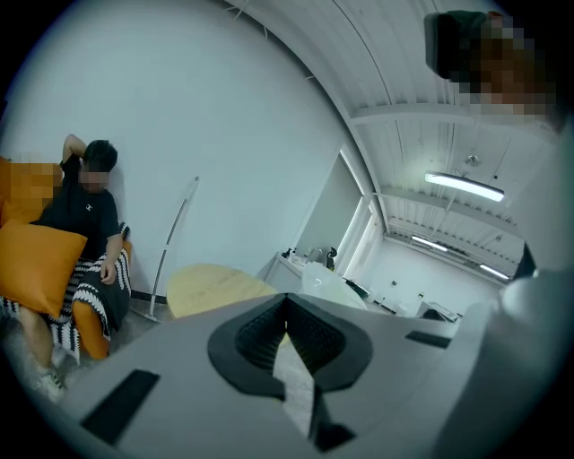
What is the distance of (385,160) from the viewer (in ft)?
6.207

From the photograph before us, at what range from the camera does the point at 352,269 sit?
348.8 cm

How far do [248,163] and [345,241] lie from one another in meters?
2.444

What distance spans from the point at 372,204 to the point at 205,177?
11.192 feet

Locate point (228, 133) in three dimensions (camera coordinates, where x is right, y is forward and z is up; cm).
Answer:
(-41.9, 79.7, 68.9)

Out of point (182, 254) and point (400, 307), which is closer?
point (182, 254)

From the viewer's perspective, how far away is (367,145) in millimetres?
1725

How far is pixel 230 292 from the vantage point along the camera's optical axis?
20.52 inches

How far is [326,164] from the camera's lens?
59.79 inches

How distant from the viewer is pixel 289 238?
4.808 feet

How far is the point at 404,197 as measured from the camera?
2254mm

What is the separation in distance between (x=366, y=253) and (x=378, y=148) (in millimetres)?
3057

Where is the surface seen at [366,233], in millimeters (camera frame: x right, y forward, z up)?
(2178, 3439, -97)

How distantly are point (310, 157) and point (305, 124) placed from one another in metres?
0.349

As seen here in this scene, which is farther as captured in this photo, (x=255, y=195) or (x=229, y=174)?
(x=255, y=195)

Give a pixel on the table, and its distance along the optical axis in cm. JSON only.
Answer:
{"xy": [210, 286], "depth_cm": 48.9}

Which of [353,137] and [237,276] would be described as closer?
[237,276]

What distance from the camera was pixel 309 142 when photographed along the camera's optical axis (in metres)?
1.266
